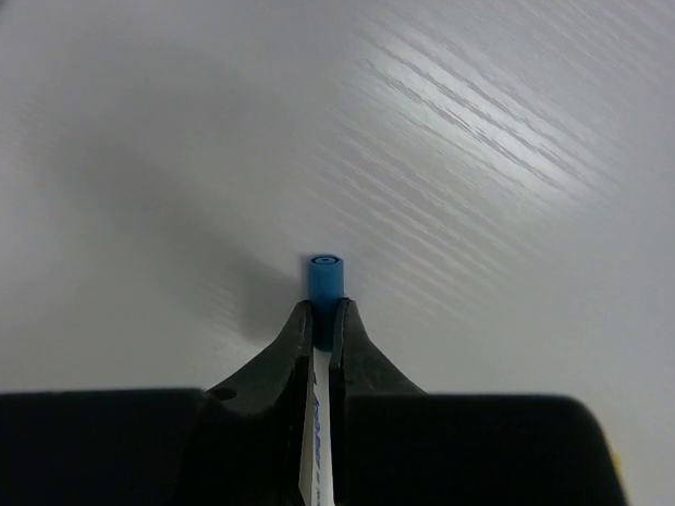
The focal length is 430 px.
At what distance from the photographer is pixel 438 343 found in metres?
0.163

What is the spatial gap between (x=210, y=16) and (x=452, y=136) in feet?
0.265

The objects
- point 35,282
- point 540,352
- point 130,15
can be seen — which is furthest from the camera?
point 540,352

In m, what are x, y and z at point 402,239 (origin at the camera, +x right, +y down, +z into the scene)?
(0.022, -0.004, 0.148)

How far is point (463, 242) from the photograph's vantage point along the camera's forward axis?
5.94 inches

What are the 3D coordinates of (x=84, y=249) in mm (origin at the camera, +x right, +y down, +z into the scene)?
(-81, -1, 138)

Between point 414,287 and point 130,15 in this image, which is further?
point 414,287

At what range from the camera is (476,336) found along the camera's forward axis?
0.536 feet

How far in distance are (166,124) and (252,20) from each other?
0.130 feet

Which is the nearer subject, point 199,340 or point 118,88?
point 118,88

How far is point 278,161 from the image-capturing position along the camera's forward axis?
0.136 m

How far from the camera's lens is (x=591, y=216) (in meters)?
0.153

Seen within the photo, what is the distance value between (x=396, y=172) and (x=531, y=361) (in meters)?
0.095

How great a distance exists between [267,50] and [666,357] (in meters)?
0.196

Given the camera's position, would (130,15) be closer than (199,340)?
Yes

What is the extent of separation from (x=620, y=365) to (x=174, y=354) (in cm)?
17.7

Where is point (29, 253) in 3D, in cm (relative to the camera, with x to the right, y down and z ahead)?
(-9.8, 0.0, 13.7)

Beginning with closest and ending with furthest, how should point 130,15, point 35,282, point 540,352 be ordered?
1. point 130,15
2. point 35,282
3. point 540,352

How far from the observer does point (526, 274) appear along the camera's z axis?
157mm

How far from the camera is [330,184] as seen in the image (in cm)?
14.0

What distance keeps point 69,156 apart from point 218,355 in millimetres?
80

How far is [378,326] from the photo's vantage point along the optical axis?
0.158 meters

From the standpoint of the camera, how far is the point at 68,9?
118 millimetres
